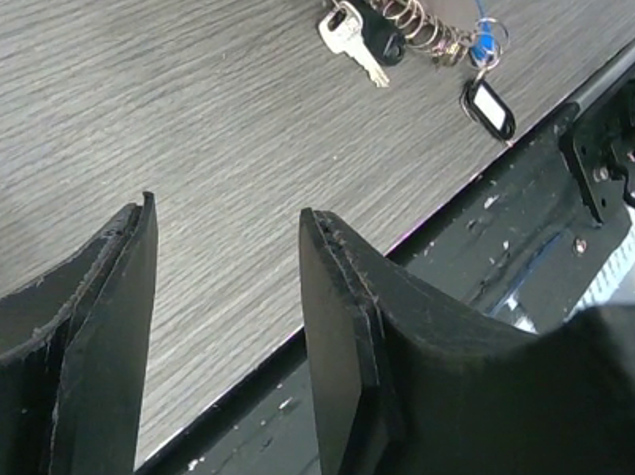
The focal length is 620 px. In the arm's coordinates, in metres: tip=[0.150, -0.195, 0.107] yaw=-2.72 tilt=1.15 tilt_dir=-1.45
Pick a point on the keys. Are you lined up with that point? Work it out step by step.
Keys: at (358, 35)
Spot straight below the gripper: (86, 234)
Gap right in the image ≈ 0.138 m
Gap up in the image ≈ 0.104 m
Image right, in the arm's axes = (cos(yaw), sin(yaw)) = (cos(-2.72), sin(-2.72)) = (-0.912, -0.409)
Image up, in the arm's axes = (-sin(yaw), cos(yaw)) = (0.409, -0.912)
Move = gap right × image right + gap up × image up = 0.138 × (-0.912, -0.409) + 0.104 × (0.409, -0.912) = (-0.083, -0.151) m
Target = tip + move = (0.150, -0.195) + (-0.083, -0.151) = (0.067, -0.346) m
Length of the move = √((-0.083)² + (-0.151)²) = 0.172 m
Lined up (within 0.02 m)? 0.172 ≥ 0.02, so no
